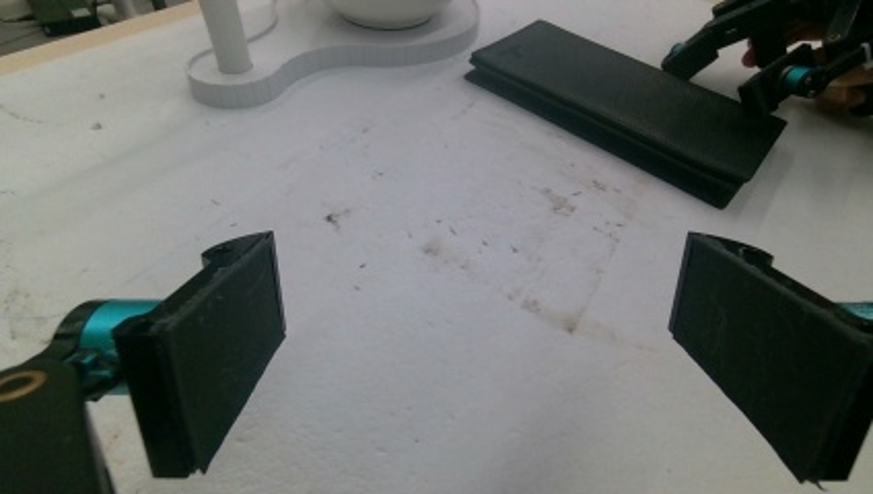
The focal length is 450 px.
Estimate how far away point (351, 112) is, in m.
0.28
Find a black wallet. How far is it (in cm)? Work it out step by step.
Pixel: (678, 128)
Opposite edges: (478, 51), (756, 166)
Apparent size = sqrt((756 - 478)^2 + (166 - 51)^2) = 301 px
Real size ≈ 18.4 cm
Depth = focal length * real size / apparent size = 450 * 18.4 / 301 = 27.5 cm
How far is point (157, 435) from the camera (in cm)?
6.6
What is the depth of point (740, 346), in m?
0.08
